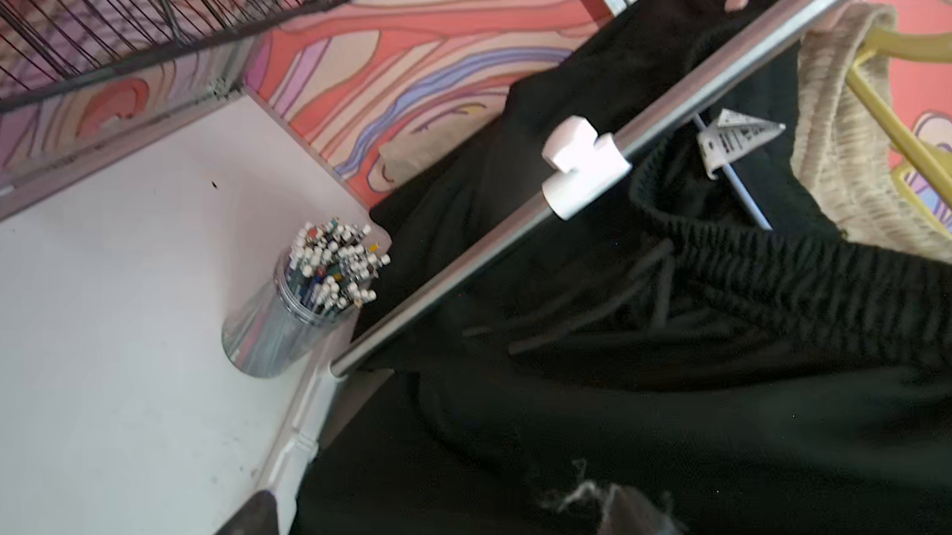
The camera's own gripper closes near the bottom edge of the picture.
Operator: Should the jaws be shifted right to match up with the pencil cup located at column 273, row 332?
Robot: No
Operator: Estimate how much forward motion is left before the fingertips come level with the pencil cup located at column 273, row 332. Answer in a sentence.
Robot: Depth-wise, along the approach, the pencil cup located at column 273, row 332 lies in front of the fingers by 26.6 centimeters.
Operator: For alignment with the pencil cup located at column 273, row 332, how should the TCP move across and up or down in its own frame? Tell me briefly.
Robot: The gripper should go 16.0 centimeters left and 13.1 centimeters down.
